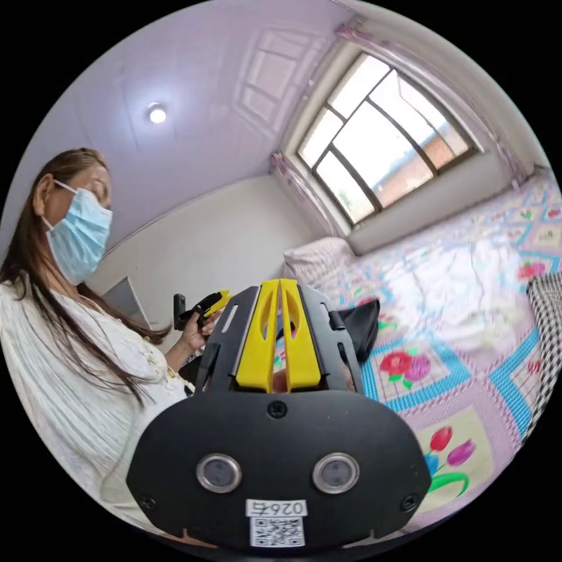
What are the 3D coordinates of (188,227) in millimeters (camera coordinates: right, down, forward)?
(-1444, -938, 2254)

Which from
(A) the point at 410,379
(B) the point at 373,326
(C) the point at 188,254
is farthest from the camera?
(C) the point at 188,254

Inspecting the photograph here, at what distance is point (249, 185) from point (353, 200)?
1.79 m

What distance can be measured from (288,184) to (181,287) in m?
2.40

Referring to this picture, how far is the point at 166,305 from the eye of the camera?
6.754 ft

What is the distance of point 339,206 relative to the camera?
2367mm

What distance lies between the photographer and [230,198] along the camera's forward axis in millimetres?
2486

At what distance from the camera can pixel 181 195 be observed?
2122 mm

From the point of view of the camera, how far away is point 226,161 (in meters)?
2.04

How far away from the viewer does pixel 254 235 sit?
251.7 centimetres

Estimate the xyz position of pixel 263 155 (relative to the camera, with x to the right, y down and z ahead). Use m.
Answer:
(-0.284, -2.275, 2.310)

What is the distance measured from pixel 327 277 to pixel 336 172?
5.451ft

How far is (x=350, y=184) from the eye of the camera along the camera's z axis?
206.1 cm

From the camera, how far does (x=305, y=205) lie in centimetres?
249.7

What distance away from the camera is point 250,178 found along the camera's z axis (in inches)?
103.11

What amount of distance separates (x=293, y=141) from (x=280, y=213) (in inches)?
52.14

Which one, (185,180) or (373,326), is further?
(185,180)

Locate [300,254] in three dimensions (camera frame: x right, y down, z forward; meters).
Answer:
(0.271, -0.450, 2.210)

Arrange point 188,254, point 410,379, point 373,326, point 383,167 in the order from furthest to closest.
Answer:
point 188,254, point 383,167, point 373,326, point 410,379

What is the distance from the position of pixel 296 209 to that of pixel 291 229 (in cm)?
40.1

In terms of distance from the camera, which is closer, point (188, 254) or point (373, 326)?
point (373, 326)

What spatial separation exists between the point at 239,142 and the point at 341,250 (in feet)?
7.30
